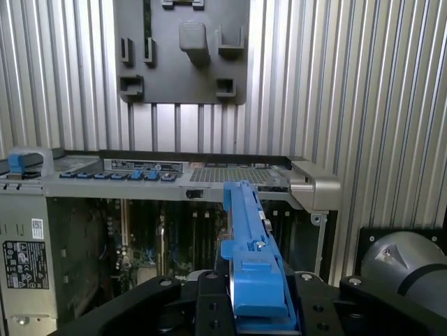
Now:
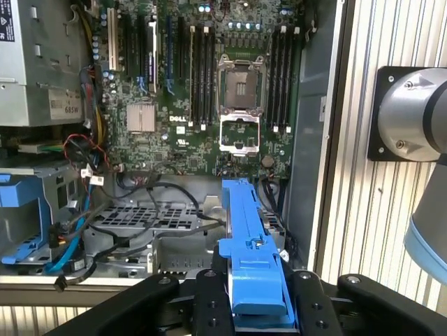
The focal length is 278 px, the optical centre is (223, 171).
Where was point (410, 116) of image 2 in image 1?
[386, 286]
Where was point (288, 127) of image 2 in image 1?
hidden
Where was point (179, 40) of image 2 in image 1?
[183, 218]
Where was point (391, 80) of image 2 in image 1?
[372, 239]
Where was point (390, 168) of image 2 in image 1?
hidden
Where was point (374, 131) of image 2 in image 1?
hidden
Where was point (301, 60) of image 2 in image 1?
[291, 231]
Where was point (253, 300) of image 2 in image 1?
moved
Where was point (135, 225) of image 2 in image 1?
out of view
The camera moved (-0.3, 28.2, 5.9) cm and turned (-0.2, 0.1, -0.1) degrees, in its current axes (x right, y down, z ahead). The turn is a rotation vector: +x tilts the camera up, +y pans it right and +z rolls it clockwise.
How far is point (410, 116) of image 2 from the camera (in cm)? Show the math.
In image 1: (386, 286)
Lens distortion: small
Without the rotation = (386, 286) rotated by (0.2, -0.1, 0.1) degrees = (385, 285)
Disparity in y = 285 - 116 = 169 px
Pixels from centre = 285 - 171 = 114 px
Depth = (focal length * move down - pixels from centre * move ahead) / disparity = (278 * 28.2 - 114 * 5.9) / 169 = (7839.6 - 672.6) / 169 = 7167 / 169 = 42.4 cm
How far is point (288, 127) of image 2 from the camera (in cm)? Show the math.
In image 1: hidden, so can't triangulate
Depth by eye: about 44.5 cm
